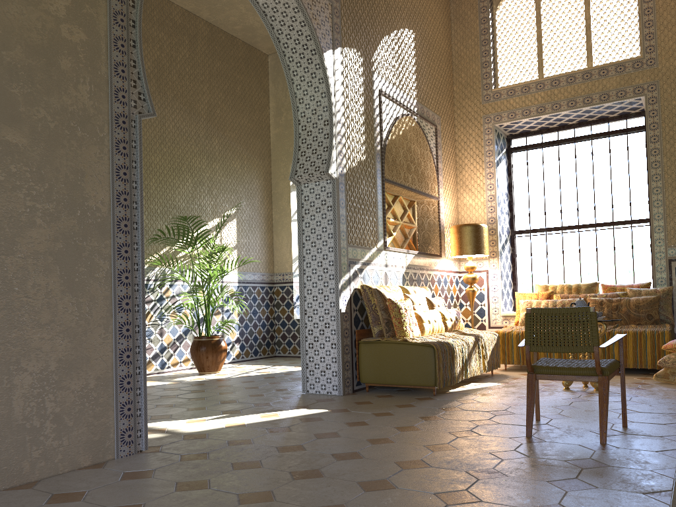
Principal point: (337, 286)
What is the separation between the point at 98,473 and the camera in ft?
15.3

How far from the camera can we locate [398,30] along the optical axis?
10451 millimetres

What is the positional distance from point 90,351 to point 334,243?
4.14 m

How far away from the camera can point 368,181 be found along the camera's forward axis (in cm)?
926

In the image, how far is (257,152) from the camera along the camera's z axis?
14.9 metres

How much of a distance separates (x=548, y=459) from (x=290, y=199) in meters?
11.3

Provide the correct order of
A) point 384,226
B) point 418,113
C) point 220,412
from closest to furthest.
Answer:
point 220,412 → point 384,226 → point 418,113

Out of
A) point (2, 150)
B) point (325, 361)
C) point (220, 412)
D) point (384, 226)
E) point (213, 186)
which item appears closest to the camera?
point (2, 150)

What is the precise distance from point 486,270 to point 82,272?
357 inches

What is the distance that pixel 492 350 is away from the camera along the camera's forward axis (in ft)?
32.6

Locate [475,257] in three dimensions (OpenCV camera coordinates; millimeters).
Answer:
(2926, -603, 12427)

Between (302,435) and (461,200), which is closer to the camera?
(302,435)

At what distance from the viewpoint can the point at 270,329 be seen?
15088mm

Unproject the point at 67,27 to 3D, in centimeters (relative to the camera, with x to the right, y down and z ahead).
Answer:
(-227, -217, 490)

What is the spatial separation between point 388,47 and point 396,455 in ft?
24.9

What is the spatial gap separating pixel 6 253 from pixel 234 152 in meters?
10.2

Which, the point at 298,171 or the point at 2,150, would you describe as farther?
the point at 298,171

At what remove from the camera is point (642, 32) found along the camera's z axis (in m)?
10.8

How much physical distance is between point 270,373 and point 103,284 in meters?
6.65

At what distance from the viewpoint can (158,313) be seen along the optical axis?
1161 centimetres

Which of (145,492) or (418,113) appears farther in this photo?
(418,113)

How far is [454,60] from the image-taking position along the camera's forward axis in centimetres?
1273

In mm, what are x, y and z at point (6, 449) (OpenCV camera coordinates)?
(-2449, 1206, 4323)
